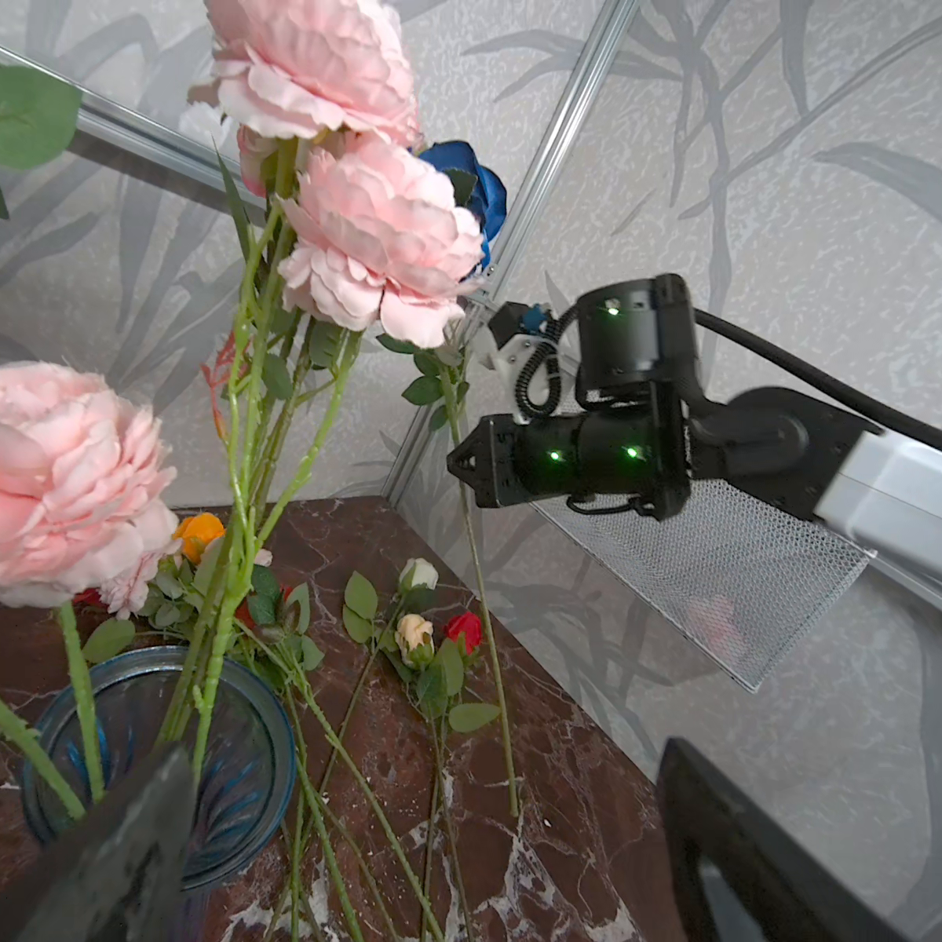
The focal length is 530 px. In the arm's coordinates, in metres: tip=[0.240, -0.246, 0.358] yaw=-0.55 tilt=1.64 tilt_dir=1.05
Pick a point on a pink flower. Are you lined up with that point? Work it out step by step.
Pink flower: pixel (26, 476)
Going straight down, the gripper lands: below the picture
Gap right in the picture ≈ -0.107 m
Gap up in the picture ≈ 0.065 m
Picture right, in the arm's axes = (cos(yaw), sin(yaw)) = (cos(-0.55), sin(-0.55)) = (0.853, -0.523)
Picture up, in the arm's axes = (-sin(yaw), cos(yaw)) = (0.523, 0.853)
Move = gap right × picture right + gap up × picture up = -0.107 × (0.853, -0.523) + 0.065 × (0.523, 0.853) = (-0.057, 0.111) m
New position = tip + move = (0.240, -0.246) + (-0.057, 0.111) = (0.183, -0.135) m
Distance to move = √((-0.057)² + 0.111²) = 0.125 m
Lined up (within 0.02 m)? 0.125 ≥ 0.02, so no
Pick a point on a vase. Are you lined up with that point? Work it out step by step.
Vase: pixel (246, 790)
Going straight down, the gripper lands: below the picture
Gap right in the picture ≈ -0.013 m
Gap up in the picture ≈ 0.100 m
Picture right, in the arm's axes = (cos(yaw), sin(yaw)) = (cos(-0.55), sin(-0.55)) = (0.853, -0.523)
Picture up, in the arm's axes = (-sin(yaw), cos(yaw)) = (0.523, 0.853)
Move = gap right × picture right + gap up × picture up = -0.013 × (0.853, -0.523) + 0.100 × (0.523, 0.853) = (0.041, 0.092) m
New position = tip + move = (0.240, -0.246) + (0.041, 0.092) = (0.281, -0.154) m
Distance to move = √(0.041² + 0.092²) = 0.101 m
Lined up (within 0.02 m)? 0.101 ≥ 0.02, so no
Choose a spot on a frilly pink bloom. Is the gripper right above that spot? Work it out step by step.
Frilly pink bloom: pixel (308, 60)
Going straight down, the gripper lands: below the picture
Gap right in the picture ≈ -0.085 m
Gap up in the picture ≈ 0.125 m
Picture right, in the arm's axes = (cos(yaw), sin(yaw)) = (cos(-0.55), sin(-0.55)) = (0.853, -0.523)
Picture up, in the arm's axes = (-sin(yaw), cos(yaw)) = (0.523, 0.853)
Move = gap right × picture right + gap up × picture up = -0.085 × (0.853, -0.523) + 0.125 × (0.523, 0.853) = (-0.007, 0.151) m
New position = tip + move = (0.240, -0.246) + (-0.007, 0.151) = (0.233, -0.095) m
Distance to move = √((-0.007)² + 0.151²) = 0.151 m
Lined up (within 0.02 m)? 0.151 ≥ 0.02, so no
